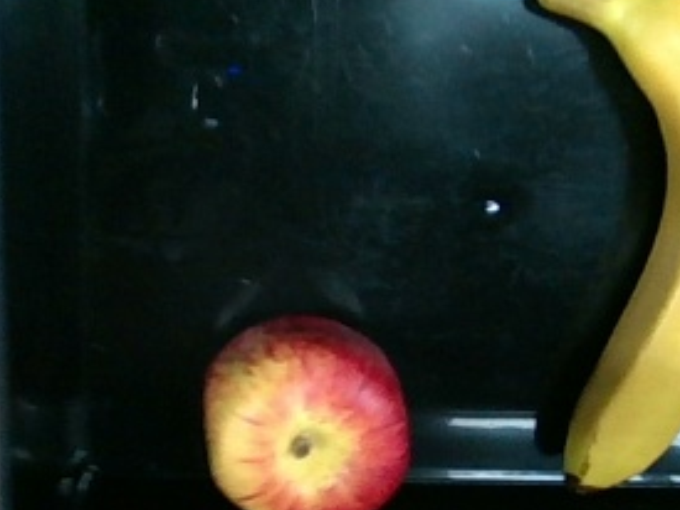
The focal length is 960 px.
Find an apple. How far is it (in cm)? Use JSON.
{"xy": [305, 407], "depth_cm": 30.8}
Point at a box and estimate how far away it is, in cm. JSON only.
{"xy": [283, 85], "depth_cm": 34.0}
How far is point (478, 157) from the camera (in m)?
0.352
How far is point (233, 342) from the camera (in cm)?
33.9
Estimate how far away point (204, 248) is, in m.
0.356
